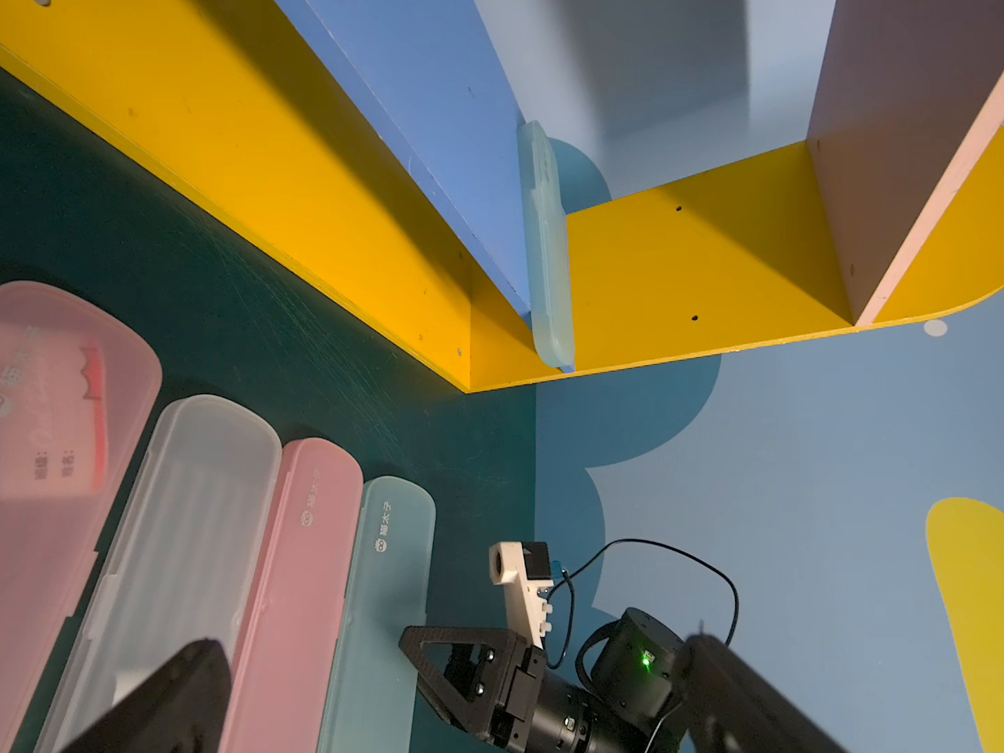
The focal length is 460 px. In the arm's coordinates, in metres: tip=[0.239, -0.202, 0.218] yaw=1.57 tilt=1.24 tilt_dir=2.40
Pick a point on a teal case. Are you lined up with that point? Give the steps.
Teal case: pixel (372, 680)
Where the gripper would land if it went straight down: (11, 598)
Error right in the image ≈ 0.232 m
Error up in the image ≈ -0.076 m
Image right, in the arm's axes = (cos(yaw), sin(yaw)) = (cos(1.57), sin(1.57)) = (0.001, 1.000)
Image up, in the arm's axes = (-sin(yaw), cos(yaw)) = (-1.000, 0.001)
Move = error right × image right + error up × image up = 0.232 × (0.001, 1.000) + (-0.076) × (-1.000, 0.001) = (0.076, 0.232) m
Target = tip + move = (0.239, -0.202) + (0.076, 0.232) = (0.315, 0.030) m
Distance to move = √(0.076² + 0.232²) = 0.244 m
Lined up (within 0.02 m)? 0.244 ≥ 0.02, so no
